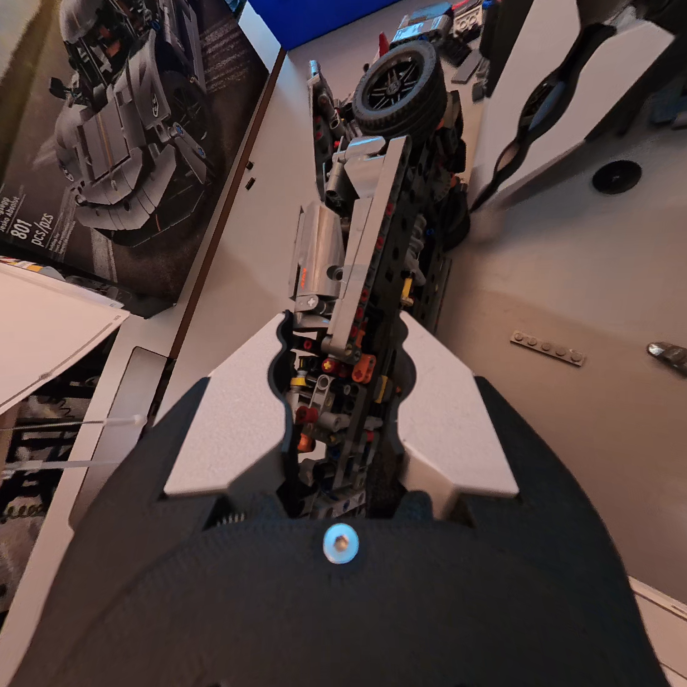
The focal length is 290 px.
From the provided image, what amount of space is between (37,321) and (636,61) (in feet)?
1.20

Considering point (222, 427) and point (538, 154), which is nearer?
point (222, 427)

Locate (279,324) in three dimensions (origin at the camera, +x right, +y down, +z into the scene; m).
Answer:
(-0.026, -0.008, 0.119)

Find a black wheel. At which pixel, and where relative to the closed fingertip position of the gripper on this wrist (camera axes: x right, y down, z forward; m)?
[399, 89], offset (0.027, -0.105, -0.015)

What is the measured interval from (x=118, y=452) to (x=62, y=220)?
0.928 feet

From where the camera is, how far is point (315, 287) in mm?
135

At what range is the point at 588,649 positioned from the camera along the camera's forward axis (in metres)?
0.04

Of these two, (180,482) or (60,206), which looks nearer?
(180,482)

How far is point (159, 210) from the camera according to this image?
0.36 meters

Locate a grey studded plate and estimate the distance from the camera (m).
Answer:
[546, 347], 0.182 m

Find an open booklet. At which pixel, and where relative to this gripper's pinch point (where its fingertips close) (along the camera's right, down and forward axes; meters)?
[48, 327], offset (-0.202, 0.004, 0.046)

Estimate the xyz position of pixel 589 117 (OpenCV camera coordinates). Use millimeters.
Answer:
(126, -116, 148)

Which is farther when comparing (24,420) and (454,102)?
(24,420)

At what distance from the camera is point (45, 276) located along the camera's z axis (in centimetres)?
22.1

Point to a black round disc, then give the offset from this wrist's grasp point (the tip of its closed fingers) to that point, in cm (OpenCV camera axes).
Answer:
(616, 176), offset (17.8, -9.3, 3.7)

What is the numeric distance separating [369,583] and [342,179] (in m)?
0.16

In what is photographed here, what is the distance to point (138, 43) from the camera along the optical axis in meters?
0.31

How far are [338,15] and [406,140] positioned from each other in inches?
15.80

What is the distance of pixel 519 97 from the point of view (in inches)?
5.91

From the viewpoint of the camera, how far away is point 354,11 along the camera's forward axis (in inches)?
14.02

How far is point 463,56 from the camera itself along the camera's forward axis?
0.878 ft
